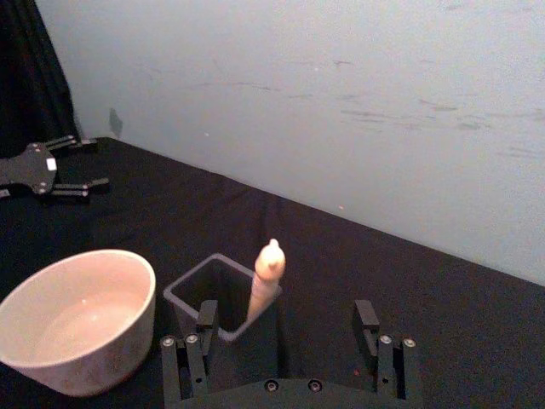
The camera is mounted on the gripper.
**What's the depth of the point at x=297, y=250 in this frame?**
About 446 mm.

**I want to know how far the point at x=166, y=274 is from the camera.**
Close to 415 mm.

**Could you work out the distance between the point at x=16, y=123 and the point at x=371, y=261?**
I'd say 969 mm.

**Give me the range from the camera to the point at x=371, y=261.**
Approximately 423 mm.

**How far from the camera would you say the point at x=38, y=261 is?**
Depth: 451 mm.

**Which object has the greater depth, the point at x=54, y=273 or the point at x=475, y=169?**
The point at x=475, y=169 is the more distant one.

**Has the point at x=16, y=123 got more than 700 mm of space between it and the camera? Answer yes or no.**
Yes.

